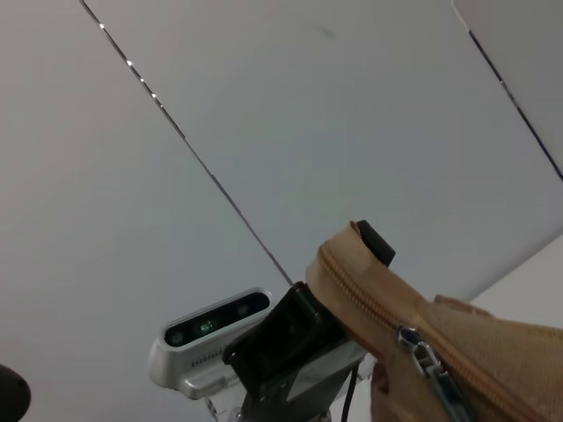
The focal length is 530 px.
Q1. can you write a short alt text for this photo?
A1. a tilted view of a tan zippered pouch in front of a silver camera-like device and a plain pale wall.

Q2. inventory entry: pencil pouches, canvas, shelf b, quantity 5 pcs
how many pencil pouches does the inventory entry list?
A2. 5 pcs

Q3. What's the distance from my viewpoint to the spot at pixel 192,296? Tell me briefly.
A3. Approximately 30.4 inches.

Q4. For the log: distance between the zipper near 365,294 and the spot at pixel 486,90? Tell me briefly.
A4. Roughly 26.1 inches.

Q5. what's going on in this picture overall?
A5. the camera is tilted, looking at a brownish fabric pouch in the lower right, with a silver and black device just beside it. behind them is a mostly bare greyish wall crossed by thin diagonal lines. a dark rounded shape also pokes in at the lower left edge.

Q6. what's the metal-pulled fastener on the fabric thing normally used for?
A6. opening and closing it

